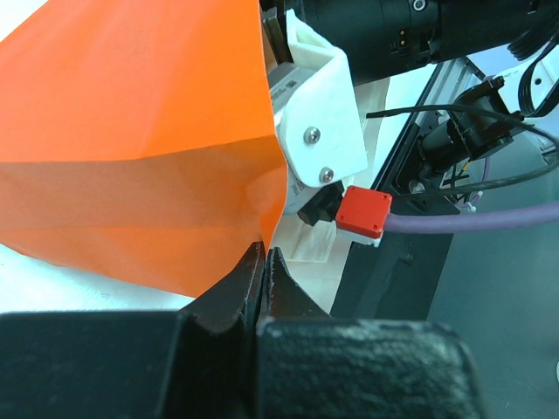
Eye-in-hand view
(1) The surface at (x=268, y=300) vs the surface at (x=513, y=192): is the first one farther from the camera?
A. No
B. Yes
Solution: A
(2) How far into the scene is the surface at (x=72, y=282), counting from the camera?
A. 13.8 centimetres
B. 28.7 centimetres
Solution: B
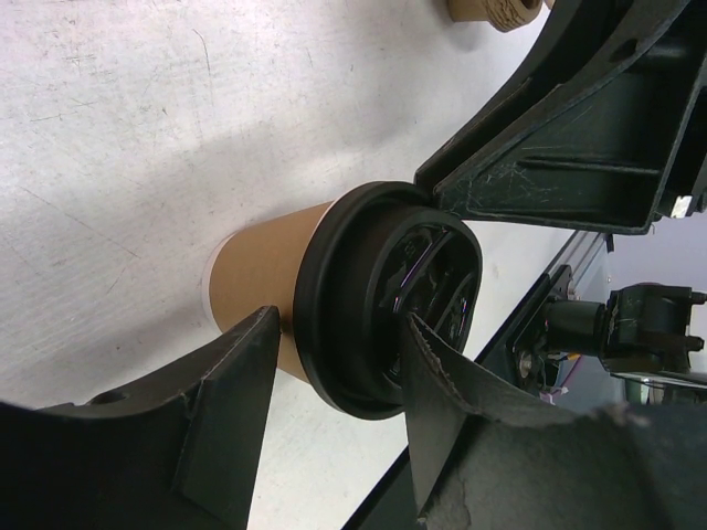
(3) The surface at (x=407, y=289) vs the surface at (x=180, y=63): is the first one farther from the camera?
A. Yes
B. No
Solution: B
(4) How far into the scene is the surface at (x=91, y=226), counting from the camera?
A. 17.3 centimetres
B. 70.9 centimetres
C. 35.1 centimetres
Solution: A
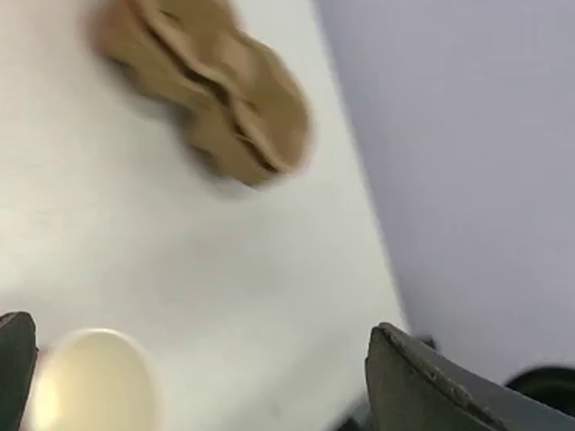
(5) The surface at (x=138, y=123) vs the surface at (x=546, y=103): is the first one farther from the camera?
A. No
B. Yes
Solution: A
(6) How far into the scene is the surface at (x=409, y=121), counting from the camera?
A. 85.9 centimetres
B. 39.3 centimetres
Solution: A
